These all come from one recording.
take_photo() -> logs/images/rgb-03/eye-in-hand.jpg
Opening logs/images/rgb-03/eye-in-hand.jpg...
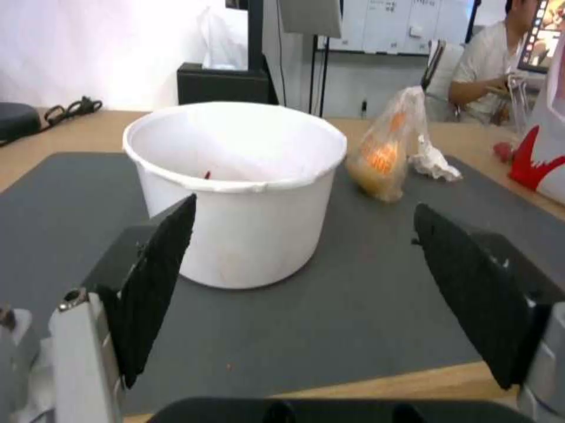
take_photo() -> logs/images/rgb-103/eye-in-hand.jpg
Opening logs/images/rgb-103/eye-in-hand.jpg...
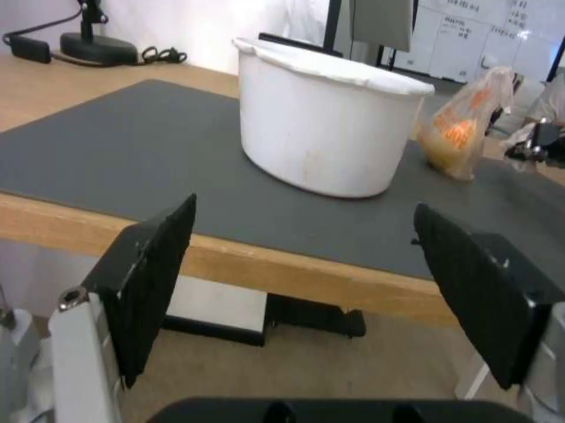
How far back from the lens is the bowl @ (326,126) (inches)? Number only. 10.5
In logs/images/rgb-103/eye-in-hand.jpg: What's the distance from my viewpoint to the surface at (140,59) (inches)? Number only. 28.3
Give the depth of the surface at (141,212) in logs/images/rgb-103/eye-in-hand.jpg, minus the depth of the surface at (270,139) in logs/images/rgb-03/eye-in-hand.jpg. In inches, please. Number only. -7.2
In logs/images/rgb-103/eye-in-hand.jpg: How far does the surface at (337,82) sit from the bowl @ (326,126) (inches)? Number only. 1.3
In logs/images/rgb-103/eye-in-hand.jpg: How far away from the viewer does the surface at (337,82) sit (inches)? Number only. 9.7
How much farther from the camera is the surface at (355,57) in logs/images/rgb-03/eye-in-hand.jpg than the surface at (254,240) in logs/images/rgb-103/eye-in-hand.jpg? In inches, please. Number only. 107.6
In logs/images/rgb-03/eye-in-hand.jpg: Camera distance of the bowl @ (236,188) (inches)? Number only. 8.8
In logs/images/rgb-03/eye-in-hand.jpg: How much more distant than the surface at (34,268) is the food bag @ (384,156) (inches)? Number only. 5.5
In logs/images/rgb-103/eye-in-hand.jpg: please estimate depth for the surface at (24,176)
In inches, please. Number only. 8.6
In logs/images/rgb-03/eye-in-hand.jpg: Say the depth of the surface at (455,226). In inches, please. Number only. 4.0
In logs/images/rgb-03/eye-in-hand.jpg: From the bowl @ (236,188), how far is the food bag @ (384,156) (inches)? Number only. 10.6
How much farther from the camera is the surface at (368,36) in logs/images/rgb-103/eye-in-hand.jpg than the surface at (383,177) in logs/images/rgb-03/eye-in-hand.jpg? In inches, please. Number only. 56.6
